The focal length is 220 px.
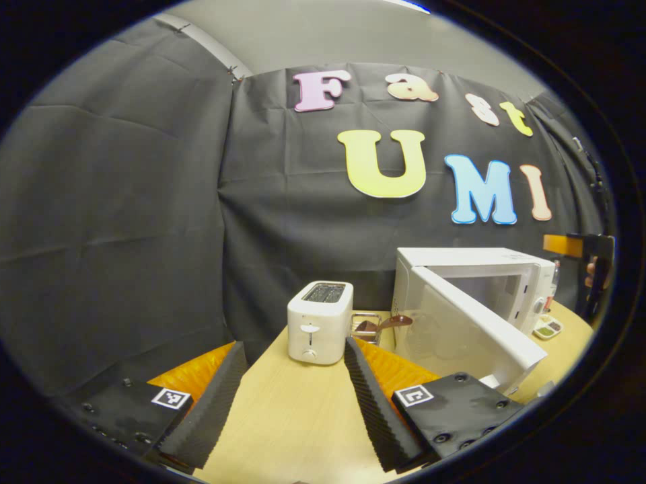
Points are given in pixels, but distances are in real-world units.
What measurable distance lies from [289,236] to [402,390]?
0.75 metres

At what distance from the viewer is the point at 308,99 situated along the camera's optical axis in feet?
2.64

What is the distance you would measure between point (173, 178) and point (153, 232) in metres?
0.22

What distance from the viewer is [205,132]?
68.2cm

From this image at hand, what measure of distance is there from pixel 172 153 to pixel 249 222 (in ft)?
1.40

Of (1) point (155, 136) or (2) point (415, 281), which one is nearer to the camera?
(2) point (415, 281)

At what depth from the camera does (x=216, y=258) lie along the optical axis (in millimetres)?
747

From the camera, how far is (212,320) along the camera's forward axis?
683 millimetres

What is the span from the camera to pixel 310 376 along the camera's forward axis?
1.271ft

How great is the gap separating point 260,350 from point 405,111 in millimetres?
1396

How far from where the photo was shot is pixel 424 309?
33.6 cm

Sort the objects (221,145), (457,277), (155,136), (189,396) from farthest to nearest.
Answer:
1. (221,145)
2. (155,136)
3. (457,277)
4. (189,396)

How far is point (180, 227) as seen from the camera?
59.3cm

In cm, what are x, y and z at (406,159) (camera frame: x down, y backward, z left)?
(-35.8, -73.6, -33.4)

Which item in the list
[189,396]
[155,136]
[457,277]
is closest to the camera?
[189,396]

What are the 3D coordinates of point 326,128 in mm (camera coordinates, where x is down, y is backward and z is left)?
(-530, -778, -32)

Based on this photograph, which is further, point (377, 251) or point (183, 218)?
point (377, 251)

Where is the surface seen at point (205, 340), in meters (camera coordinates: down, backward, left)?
(0.419, -0.632, 0.422)

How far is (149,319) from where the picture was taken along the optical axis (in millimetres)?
436

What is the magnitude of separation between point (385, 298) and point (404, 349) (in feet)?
1.23

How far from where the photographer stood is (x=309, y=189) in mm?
772

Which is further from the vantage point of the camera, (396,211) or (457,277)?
(396,211)

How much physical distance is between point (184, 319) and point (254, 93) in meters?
1.22
